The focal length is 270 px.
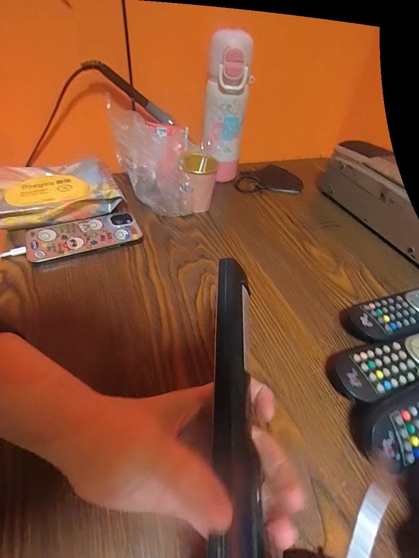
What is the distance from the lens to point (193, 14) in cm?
47.4

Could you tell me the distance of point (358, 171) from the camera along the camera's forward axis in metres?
0.449

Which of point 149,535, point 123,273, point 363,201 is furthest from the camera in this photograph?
point 363,201

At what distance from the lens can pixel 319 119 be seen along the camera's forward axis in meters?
0.636

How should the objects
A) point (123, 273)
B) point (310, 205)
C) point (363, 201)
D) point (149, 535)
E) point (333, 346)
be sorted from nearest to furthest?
1. point (149, 535)
2. point (333, 346)
3. point (123, 273)
4. point (363, 201)
5. point (310, 205)

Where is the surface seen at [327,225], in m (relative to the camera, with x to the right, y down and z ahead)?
(0.203, -0.091, 0.466)

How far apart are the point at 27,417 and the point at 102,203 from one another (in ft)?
1.087

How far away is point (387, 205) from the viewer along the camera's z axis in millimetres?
416

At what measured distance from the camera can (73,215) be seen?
0.409 meters

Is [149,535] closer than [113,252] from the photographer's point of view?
Yes

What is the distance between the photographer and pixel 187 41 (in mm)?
541

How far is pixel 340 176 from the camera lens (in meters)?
0.482

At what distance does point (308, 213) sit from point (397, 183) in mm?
137

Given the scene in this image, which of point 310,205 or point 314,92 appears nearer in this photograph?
point 310,205

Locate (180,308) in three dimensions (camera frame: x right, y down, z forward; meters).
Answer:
(-0.035, 0.035, 0.321)

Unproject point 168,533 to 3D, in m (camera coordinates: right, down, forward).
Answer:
(-0.028, 0.172, 0.184)

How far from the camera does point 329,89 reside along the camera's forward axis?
58.6 cm

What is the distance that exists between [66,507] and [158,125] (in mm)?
500

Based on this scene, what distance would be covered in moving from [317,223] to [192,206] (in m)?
0.217

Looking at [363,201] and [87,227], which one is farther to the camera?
[363,201]

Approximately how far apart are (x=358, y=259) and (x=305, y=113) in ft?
1.351

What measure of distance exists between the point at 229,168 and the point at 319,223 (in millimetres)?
194

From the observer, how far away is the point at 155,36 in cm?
42.3
